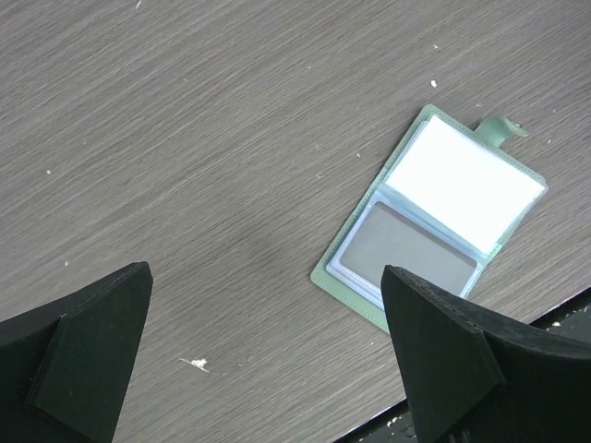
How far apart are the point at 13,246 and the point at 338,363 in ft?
0.867

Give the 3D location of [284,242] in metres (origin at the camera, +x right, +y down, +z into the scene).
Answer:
(-0.008, 0.016, 0.301)

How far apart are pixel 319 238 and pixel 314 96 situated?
0.359 ft

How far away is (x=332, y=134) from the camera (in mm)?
307

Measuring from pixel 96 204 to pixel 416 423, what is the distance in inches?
10.68

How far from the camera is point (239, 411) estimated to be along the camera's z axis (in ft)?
0.958

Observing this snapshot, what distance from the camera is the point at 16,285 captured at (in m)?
0.293

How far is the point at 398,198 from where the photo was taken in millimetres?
296

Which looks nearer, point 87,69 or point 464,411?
point 464,411

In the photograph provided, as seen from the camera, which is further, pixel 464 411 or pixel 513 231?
pixel 513 231

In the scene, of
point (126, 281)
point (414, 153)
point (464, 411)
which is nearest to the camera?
point (464, 411)

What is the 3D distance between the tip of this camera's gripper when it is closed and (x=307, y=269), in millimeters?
154

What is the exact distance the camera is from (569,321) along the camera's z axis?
303 millimetres

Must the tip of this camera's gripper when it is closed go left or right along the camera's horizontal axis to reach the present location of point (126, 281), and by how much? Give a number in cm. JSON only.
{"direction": "left", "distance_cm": 4.1}

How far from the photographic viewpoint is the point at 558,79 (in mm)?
314

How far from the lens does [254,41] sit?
31.0 centimetres

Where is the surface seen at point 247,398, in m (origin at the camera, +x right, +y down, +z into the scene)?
(-0.036, 0.131, 0.293)

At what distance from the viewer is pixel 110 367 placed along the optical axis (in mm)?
109

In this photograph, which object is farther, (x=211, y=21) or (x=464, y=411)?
(x=211, y=21)

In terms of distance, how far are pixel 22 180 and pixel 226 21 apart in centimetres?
20.3

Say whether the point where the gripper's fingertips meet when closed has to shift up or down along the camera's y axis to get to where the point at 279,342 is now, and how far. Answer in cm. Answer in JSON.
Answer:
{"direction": "down", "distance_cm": 7.2}

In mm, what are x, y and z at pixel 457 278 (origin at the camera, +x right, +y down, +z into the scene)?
(115, 41, 290)

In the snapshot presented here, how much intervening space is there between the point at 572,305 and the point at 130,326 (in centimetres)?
31.5

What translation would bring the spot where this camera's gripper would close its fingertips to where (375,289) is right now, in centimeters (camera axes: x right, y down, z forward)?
(6.8, 3.0, 13.8)

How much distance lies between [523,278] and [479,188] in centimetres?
7.7

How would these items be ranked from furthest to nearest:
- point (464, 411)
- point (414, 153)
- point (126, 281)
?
point (414, 153), point (126, 281), point (464, 411)

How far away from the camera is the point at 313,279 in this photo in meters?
0.295
